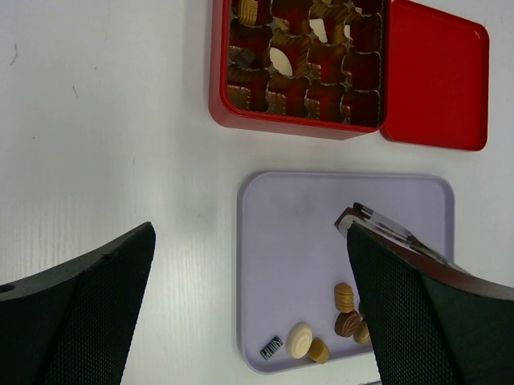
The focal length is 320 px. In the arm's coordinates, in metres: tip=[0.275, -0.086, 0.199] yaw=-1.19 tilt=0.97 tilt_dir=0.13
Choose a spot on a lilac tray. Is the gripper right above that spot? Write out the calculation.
Lilac tray: at (293, 261)
Going straight down, the gripper lands at: (192, 220)
Error right in the picture ≈ 0.114 m
Error up in the picture ≈ -0.049 m
Picture right, in the arm's axes = (cos(yaw), sin(yaw)) = (cos(-1.19), sin(-1.19)) = (0.372, -0.928)
Picture up, in the arm's axes = (-sin(yaw), cos(yaw)) = (0.928, 0.372)
Move = error right × picture right + error up × picture up = 0.114 × (0.372, -0.928) + (-0.049) × (0.928, 0.372) = (-0.003, -0.124) m
Goal = tip + move = (0.275, -0.086) + (-0.003, -0.124) = (0.272, -0.210) m
Distance to move = √((-0.003)² + (-0.124)²) = 0.124 m
Lined up (within 0.02 m)? 0.124 ≥ 0.02, so no
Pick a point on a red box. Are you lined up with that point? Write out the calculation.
Red box: at (436, 52)
Going straight down, the gripper lands at: (192, 220)
Error right in the picture ≈ 0.331 m
Error up in the picture ≈ 0.227 m
Picture right, in the arm's axes = (cos(yaw), sin(yaw)) = (cos(-1.19), sin(-1.19)) = (0.372, -0.928)
Picture up, in the arm's axes = (-sin(yaw), cos(yaw)) = (0.928, 0.372)
Move = error right × picture right + error up × picture up = 0.331 × (0.372, -0.928) + 0.227 × (0.928, 0.372) = (0.334, -0.223) m
Goal = tip + move = (0.275, -0.086) + (0.334, -0.223) = (0.609, -0.309) m
Distance to move = √(0.334² + (-0.223)²) = 0.402 m
Lined up (within 0.02 m)? 0.402 ≥ 0.02, so no
